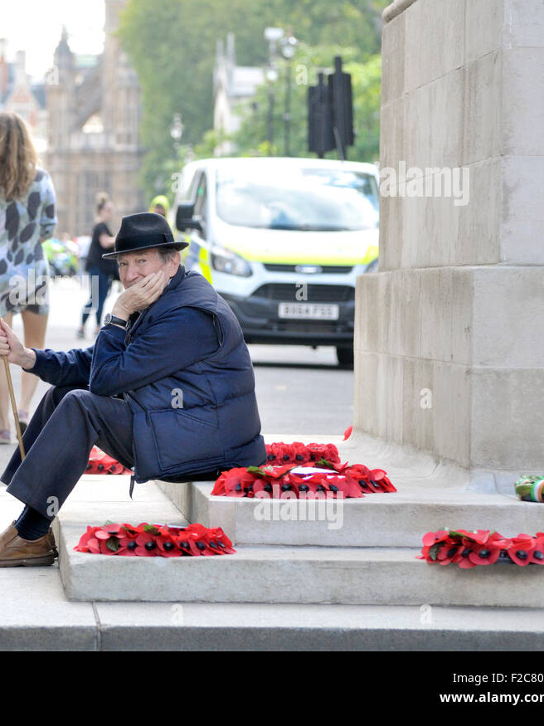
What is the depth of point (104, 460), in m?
7.891
